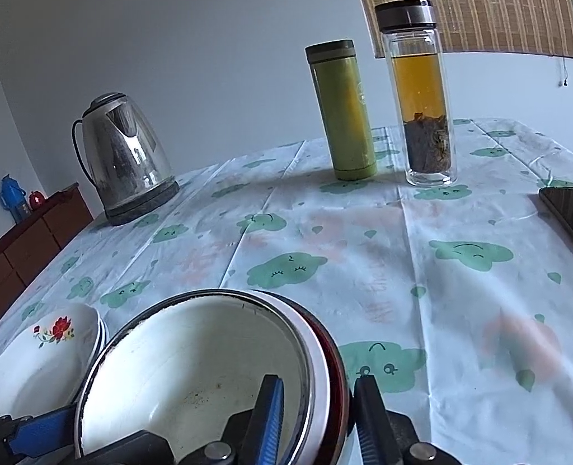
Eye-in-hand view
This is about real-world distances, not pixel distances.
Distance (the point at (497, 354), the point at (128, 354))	19.7 centimetres
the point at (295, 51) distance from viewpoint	154.5 centimetres
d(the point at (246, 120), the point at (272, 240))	156.1 centimetres
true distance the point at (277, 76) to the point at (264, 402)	175.0 centimetres
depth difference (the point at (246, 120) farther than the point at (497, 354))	160.8 centimetres
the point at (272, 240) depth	34.4 centimetres
